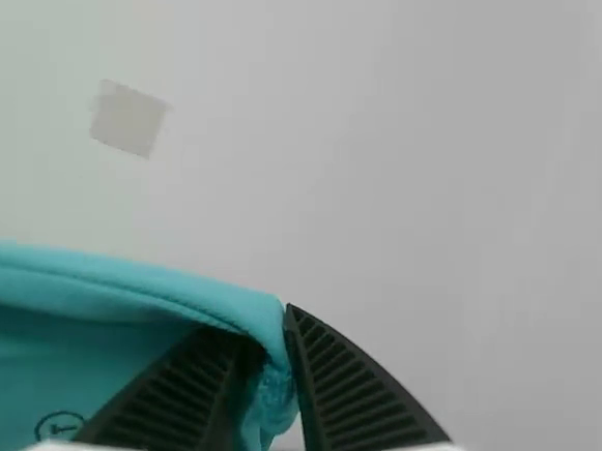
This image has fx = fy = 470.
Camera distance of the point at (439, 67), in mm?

Approx. 542 mm.

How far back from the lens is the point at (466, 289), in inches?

Approx. 23.8 in.

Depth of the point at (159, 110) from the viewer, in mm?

Approx. 486 mm.

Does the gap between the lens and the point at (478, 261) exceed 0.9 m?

No.

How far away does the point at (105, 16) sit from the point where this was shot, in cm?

Approx. 45.1 cm.

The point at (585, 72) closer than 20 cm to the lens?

No.

